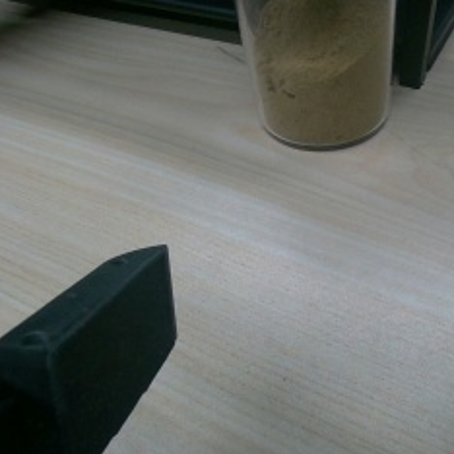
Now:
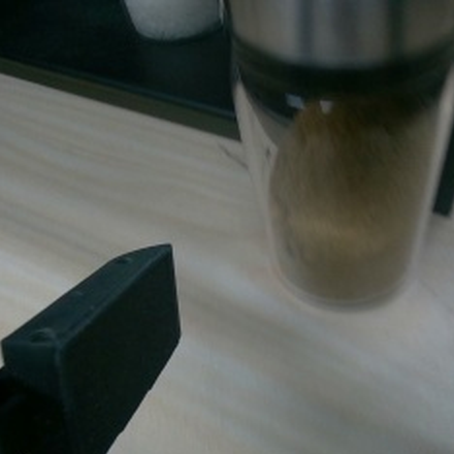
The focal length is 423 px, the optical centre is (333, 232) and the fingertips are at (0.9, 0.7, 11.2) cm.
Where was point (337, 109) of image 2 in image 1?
out of view
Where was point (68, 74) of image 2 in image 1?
out of view
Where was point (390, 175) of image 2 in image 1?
[356, 13]
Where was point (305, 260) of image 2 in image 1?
[285, 92]
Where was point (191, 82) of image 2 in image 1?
out of view
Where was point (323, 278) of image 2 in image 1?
[300, 113]
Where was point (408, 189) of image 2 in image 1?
[371, 23]
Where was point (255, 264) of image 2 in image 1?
[245, 124]
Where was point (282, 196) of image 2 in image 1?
[266, 48]
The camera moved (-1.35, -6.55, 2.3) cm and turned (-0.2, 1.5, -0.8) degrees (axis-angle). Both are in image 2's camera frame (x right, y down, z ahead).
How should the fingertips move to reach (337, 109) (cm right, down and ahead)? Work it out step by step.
In image 1: out of view, so can't triangulate
Depth by eye ≈ 11.2 cm
Right of the camera = (x - centre x) * depth / focal length = (337 - 333) * 11.2 / 423 = 0.1 cm
Down from the camera = (y - centre y) * depth / focal length = (109 - 232) * 11.2 / 423 = -3.3 cm
Offset = (right, down, depth) - fingertips = (0.1, -3.3, 11.2) - (0.9, 0.7, 11.2) = (-0.8, -4.0, 0.0) cm
Is that point where the fingertips would close? no
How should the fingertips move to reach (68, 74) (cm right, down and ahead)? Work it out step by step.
In image 1: out of view, so can't triangulate
Depth by eye ≈ 25.7 cm
Right of the camera = (x - centre x) * depth / focal length = (68 - 333) * 25.7 / 423 = -16.1 cm
Down from the camera = (y - centre y) * depth / focal length = (74 - 232) * 25.7 / 423 = -9.6 cm
Offset = (right, down, depth) - fingertips = (-16.1, -9.6, 25.7) - (0.9, 0.7, 11.2) = (-17.0, -10.3, 14.5) cm
Is that point where the fingertips would close? no
